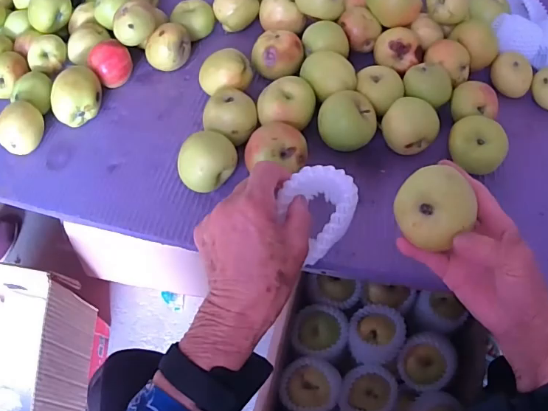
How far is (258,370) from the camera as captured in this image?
362 mm

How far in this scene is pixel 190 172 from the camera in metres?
0.452

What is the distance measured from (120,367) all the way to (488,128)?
43.5cm

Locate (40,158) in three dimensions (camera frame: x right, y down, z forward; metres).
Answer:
(-0.299, -0.056, 0.520)

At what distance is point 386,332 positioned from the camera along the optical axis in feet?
1.923

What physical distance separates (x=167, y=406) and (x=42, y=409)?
1.273 feet

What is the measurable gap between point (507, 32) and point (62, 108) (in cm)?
59.3

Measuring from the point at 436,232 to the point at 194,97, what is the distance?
37.0 centimetres

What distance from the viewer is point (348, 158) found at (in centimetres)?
49.2

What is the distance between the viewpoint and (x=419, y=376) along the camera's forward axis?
0.580 metres

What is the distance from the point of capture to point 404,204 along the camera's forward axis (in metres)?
0.323

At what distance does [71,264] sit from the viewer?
3.095 ft

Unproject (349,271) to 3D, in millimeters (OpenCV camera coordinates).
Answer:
(70, 63, 421)

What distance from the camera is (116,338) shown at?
2.771 ft

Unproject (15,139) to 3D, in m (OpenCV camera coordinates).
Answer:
(-0.324, -0.077, 0.493)

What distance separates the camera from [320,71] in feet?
1.633
